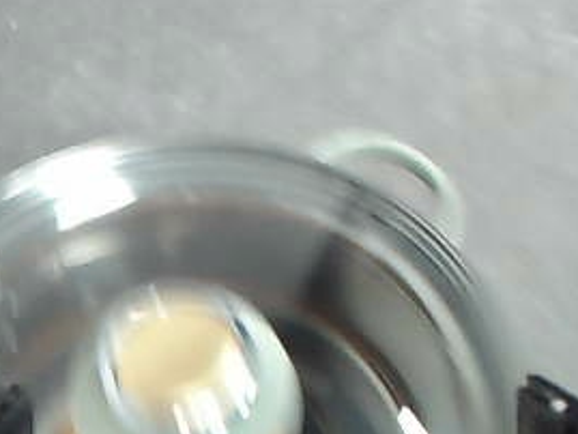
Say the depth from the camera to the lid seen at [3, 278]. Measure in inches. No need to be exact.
Approx. 14 in.
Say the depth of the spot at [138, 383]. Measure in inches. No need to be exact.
Approx. 11 in.
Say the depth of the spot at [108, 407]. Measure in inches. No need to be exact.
Approx. 11 in.
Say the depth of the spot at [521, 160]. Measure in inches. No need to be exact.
Approx. 22 in.
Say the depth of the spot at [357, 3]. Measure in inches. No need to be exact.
Approx. 24 in.
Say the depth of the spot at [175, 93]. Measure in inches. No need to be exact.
Approx. 23 in.
